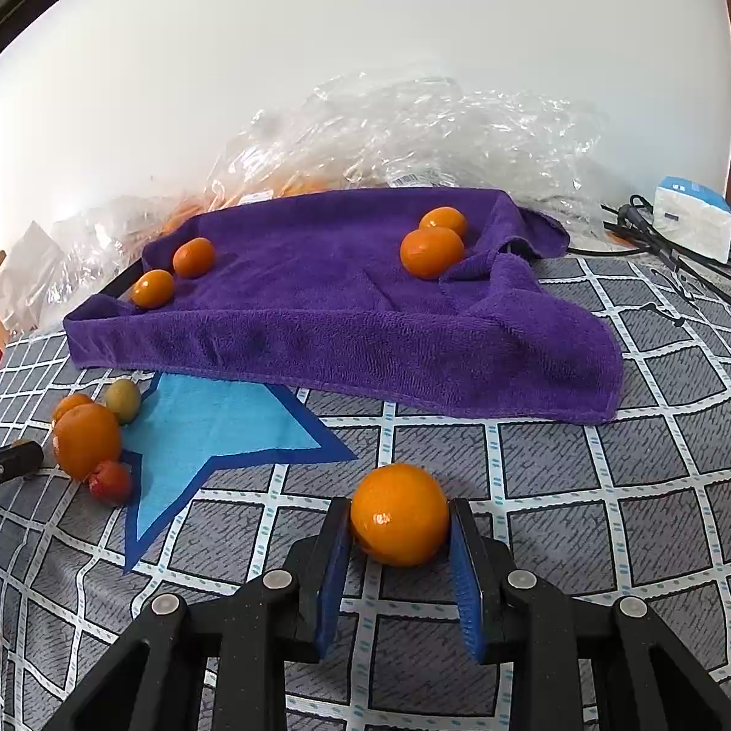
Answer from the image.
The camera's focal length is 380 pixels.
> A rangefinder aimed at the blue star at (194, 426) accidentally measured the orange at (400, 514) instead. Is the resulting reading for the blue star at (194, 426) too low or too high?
too low
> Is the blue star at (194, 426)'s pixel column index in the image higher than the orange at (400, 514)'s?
no
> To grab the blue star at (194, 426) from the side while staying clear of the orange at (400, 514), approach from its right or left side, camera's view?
left
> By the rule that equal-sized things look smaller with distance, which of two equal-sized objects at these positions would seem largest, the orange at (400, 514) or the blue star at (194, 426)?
the orange
